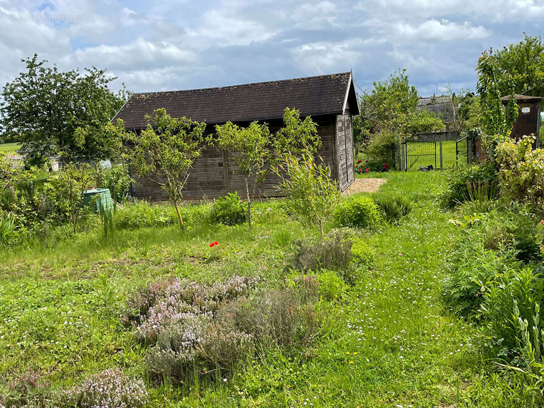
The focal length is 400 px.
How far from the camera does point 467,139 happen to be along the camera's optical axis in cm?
1650

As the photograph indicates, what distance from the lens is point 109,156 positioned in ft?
100

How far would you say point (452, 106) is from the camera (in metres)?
41.5

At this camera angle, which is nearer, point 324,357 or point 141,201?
point 324,357

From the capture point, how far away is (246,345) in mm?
3822

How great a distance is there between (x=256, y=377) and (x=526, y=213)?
5183mm

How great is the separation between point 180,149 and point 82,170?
3.06 metres

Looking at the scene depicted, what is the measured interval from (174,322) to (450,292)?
3161 mm

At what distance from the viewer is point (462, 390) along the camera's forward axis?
315 cm

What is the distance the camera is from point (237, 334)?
381cm

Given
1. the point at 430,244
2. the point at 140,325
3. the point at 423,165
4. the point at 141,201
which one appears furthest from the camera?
the point at 423,165

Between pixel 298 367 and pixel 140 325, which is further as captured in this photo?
pixel 140 325

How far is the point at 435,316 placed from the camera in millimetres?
4352

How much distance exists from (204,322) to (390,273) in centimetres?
282

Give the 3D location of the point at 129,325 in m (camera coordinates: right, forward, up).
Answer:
(-1.74, 4.89, -1.48)

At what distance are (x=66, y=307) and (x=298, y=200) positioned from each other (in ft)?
12.1

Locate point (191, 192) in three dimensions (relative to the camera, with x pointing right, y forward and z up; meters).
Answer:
(-3.16, 15.72, 0.47)

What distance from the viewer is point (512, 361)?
3230 mm

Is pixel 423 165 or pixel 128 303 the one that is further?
pixel 423 165

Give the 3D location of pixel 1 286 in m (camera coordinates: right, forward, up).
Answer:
(-4.46, 6.60, -1.36)

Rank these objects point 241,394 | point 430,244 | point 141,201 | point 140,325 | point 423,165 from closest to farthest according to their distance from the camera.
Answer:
point 241,394 → point 140,325 → point 430,244 → point 141,201 → point 423,165

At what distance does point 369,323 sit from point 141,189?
44.8ft

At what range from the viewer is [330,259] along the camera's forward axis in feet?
18.9
